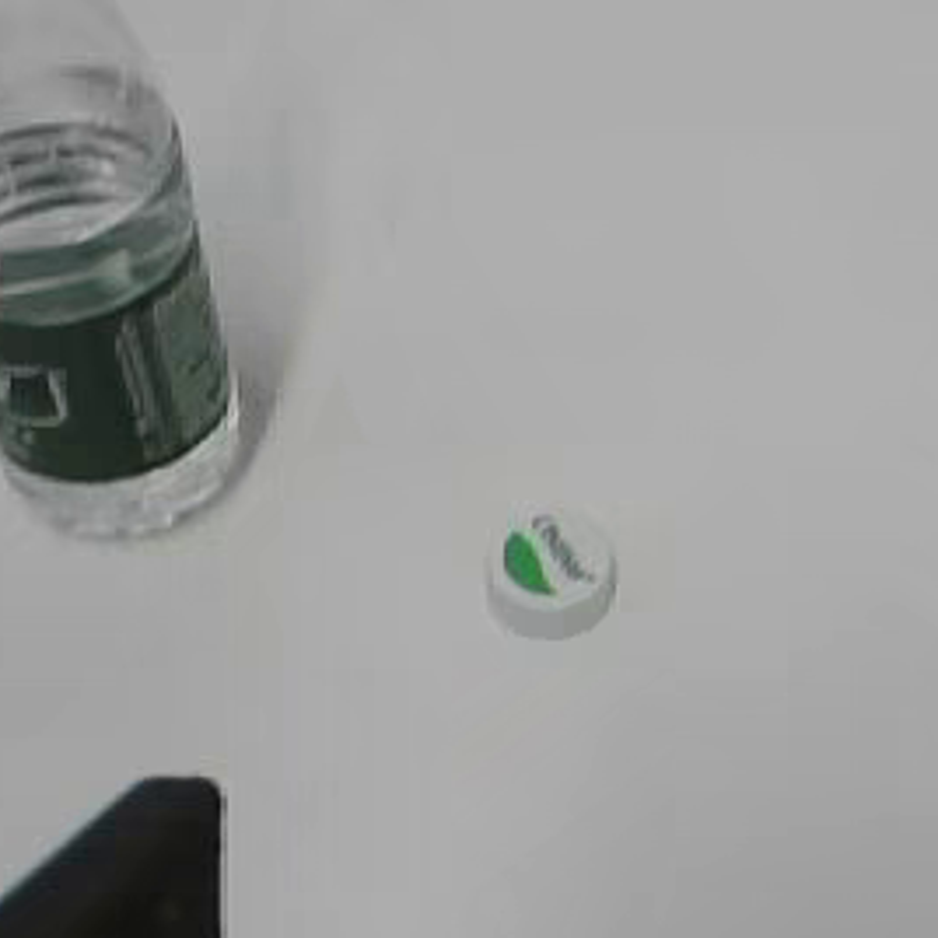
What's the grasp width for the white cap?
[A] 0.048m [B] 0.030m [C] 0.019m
B
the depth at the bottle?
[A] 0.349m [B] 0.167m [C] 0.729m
A
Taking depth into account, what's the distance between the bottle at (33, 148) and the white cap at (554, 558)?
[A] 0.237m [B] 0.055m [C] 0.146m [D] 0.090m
C
